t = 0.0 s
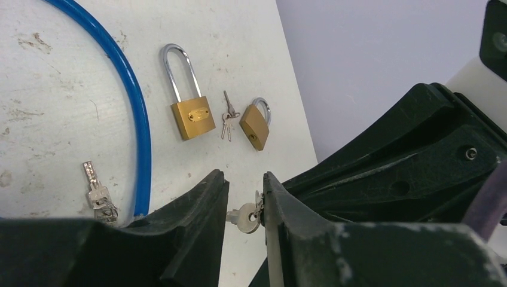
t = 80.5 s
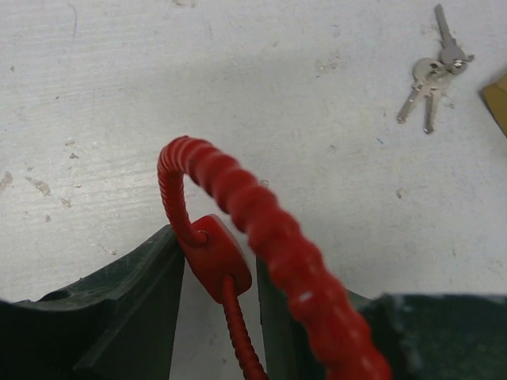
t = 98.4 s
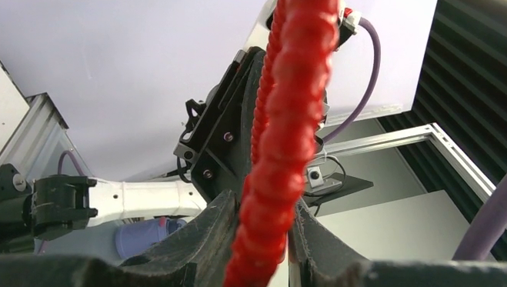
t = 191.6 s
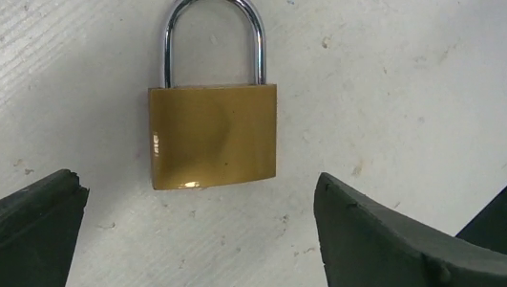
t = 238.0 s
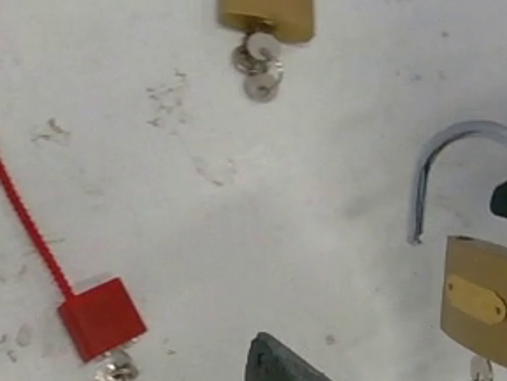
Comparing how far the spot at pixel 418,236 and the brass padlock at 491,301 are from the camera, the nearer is the brass padlock at 491,301.
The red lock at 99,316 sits 35cm from the camera.
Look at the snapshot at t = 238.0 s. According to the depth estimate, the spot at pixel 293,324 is 42cm from the camera.
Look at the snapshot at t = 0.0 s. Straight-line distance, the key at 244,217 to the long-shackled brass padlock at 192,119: 18cm.
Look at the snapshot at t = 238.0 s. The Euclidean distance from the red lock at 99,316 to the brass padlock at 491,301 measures 18cm.
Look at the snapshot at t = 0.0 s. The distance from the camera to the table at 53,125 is 20cm.
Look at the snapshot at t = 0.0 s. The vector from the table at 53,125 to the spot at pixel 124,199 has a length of 8cm.
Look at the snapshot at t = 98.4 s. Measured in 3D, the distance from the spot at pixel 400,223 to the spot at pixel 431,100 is 120cm.
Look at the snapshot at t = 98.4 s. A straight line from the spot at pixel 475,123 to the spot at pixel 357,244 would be 143cm long.
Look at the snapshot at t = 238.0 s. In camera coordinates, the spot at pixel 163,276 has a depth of 39cm.
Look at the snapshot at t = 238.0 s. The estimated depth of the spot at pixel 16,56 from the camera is 39cm.
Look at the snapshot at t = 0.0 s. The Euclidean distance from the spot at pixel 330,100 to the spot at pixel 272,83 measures 24cm.
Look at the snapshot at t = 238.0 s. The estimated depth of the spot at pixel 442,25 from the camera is 53cm.
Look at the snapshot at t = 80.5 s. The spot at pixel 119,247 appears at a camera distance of 16cm.
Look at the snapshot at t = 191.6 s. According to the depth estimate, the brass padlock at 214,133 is 21cm from the camera.
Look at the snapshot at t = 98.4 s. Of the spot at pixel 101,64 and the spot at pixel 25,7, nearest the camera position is the spot at pixel 25,7.
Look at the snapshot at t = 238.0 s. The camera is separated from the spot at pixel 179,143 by 42cm.
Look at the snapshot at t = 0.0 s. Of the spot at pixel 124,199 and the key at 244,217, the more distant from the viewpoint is the spot at pixel 124,199.
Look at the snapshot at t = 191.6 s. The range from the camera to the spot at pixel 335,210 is 12cm.
